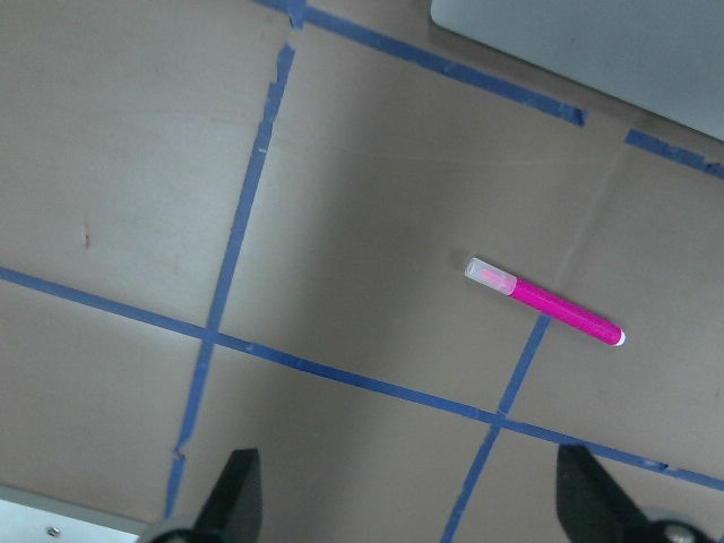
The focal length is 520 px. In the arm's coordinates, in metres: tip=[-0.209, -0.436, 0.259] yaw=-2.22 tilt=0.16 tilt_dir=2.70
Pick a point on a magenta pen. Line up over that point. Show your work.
Magenta pen: at (479, 270)
Spot straight below the gripper: (369, 258)
Error right in the image ≈ 0.088 m
Error up in the image ≈ -0.011 m
Image right, in the arm's axes = (cos(yaw), sin(yaw)) = (cos(-2.22), sin(-2.22)) = (-0.605, -0.797)
Image up, in the arm's axes = (-sin(yaw), cos(yaw)) = (0.797, -0.605)
Move = error right × image right + error up × image up = 0.088 × (-0.605, -0.797) + (-0.011) × (0.797, -0.605) = (-0.062, -0.063) m
Goal = tip + move = (-0.209, -0.436) + (-0.062, -0.063) = (-0.271, -0.499) m
Distance to move = √((-0.062)² + (-0.063)²) = 0.088 m
Lined up already (within 0.02 m)? 0.088 ≥ 0.02, so no
